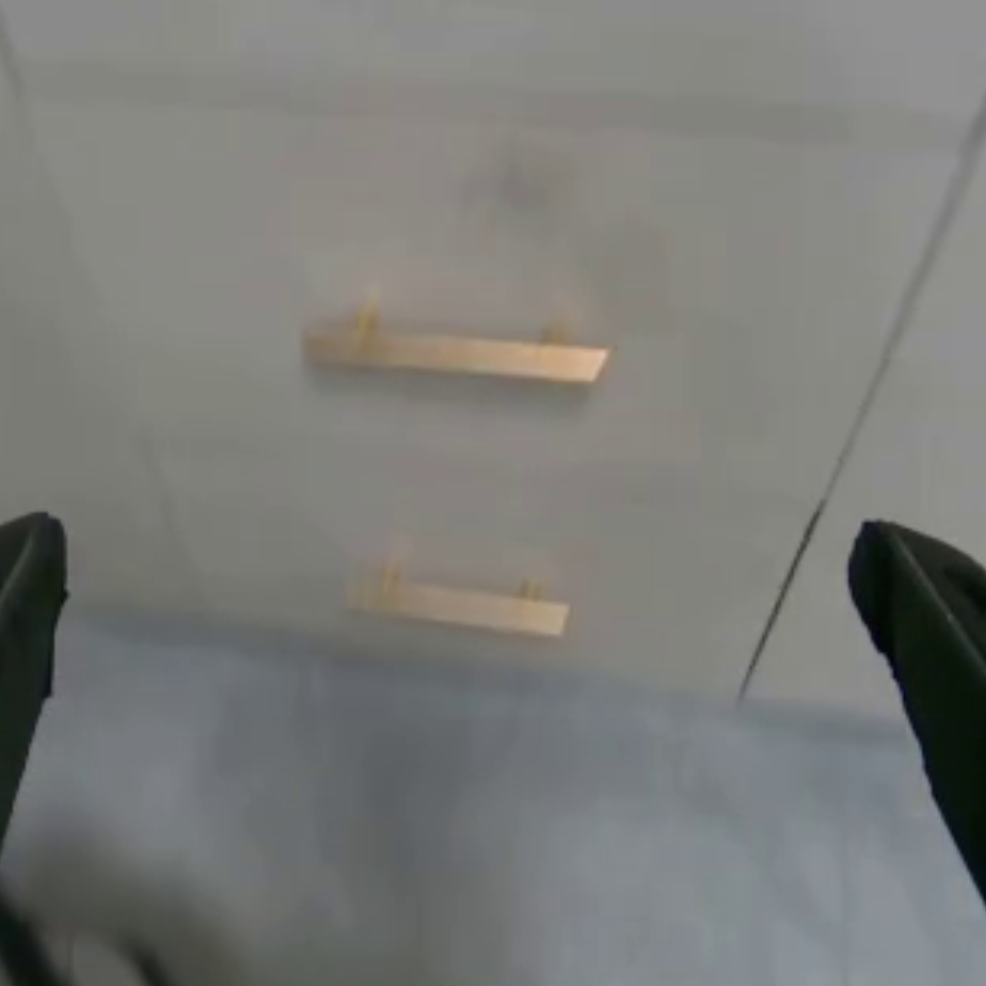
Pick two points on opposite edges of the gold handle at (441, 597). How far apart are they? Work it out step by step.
Real size ≈ 14.8 cm
Opposite edges: (354, 586), (566, 614)
Apparent size = √((566 - 354)² + (614 - 586)²) = 214 px
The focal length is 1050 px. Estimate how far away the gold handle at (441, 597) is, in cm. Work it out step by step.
Depth = focal length × real size / apparent size = 1050 × 14.8 / 214 = 72.6 cm
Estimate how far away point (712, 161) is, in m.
0.420
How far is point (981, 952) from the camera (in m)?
0.756
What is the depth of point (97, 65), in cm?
44.9
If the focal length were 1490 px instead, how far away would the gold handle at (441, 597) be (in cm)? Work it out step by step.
Depth = focal length × real size / apparent size = 1490 × 14.8 / 214 = 103.0 cm
